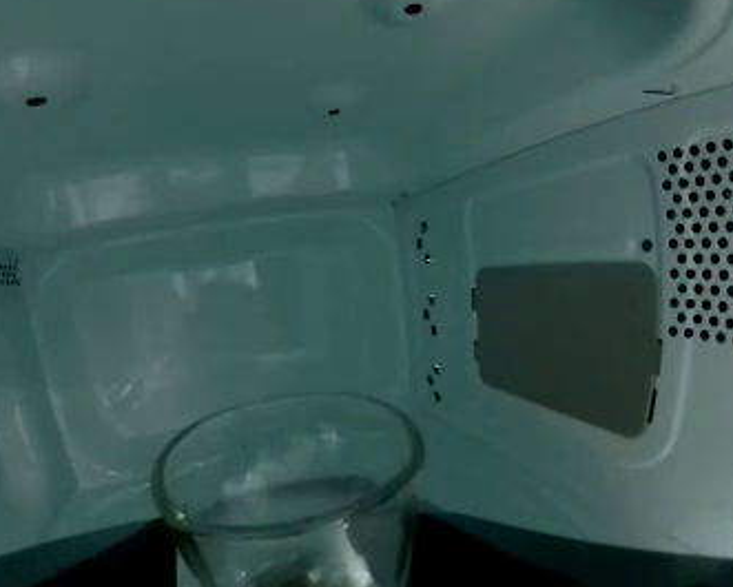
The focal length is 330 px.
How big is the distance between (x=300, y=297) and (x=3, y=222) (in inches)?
8.17

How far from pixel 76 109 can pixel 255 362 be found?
0.650 feet

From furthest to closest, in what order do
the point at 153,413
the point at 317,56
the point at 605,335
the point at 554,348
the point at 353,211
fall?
the point at 353,211 → the point at 153,413 → the point at 554,348 → the point at 605,335 → the point at 317,56

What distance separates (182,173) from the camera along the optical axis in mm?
170

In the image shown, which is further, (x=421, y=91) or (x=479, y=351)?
(x=479, y=351)

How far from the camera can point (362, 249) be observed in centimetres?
27.6

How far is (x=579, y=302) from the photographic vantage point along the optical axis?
0.486 ft

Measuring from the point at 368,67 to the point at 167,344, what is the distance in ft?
0.700

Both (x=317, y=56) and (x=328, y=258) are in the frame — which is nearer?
(x=317, y=56)

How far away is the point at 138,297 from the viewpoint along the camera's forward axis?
0.677 ft

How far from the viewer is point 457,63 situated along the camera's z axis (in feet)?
0.418

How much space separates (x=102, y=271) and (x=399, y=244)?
0.761 feet

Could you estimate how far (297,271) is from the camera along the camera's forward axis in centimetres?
25.6

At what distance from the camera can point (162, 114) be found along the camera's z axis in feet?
0.383

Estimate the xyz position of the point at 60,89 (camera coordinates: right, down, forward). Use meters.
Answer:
(-0.097, -0.075, 0.078)

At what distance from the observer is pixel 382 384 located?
284 mm

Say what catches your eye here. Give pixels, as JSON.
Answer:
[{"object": "clear glass cup", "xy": [288, 546]}]

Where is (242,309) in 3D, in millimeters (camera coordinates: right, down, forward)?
(-92, 10, 239)
